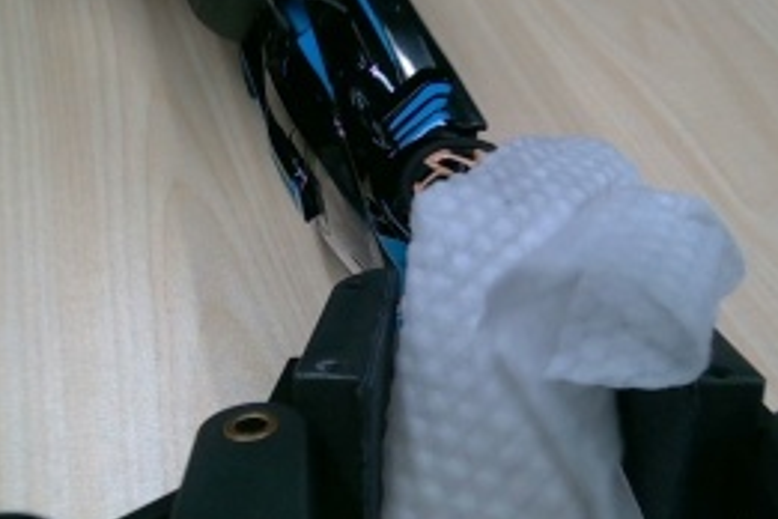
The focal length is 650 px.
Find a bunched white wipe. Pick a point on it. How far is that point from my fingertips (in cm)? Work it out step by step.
Where the fingertips would meet: pixel (486, 309), depth ≈ 11.2 cm
Bunched white wipe: pixel (535, 317), depth ≈ 8.1 cm
Forward = object depth − fingertip depth = 8.1 − 11.2 = -3.1 cm
Right of the fingertips ≈ 0.4 cm
Down from the fingertips ≈ -0.1 cm
Straight-line distance = √(forward² + right² + down²) = √((-3.1)² + 0.4² + (-0.1)²) = 3.1 cm
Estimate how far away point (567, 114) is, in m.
0.215
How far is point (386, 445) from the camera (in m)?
0.083
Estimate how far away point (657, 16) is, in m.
0.251
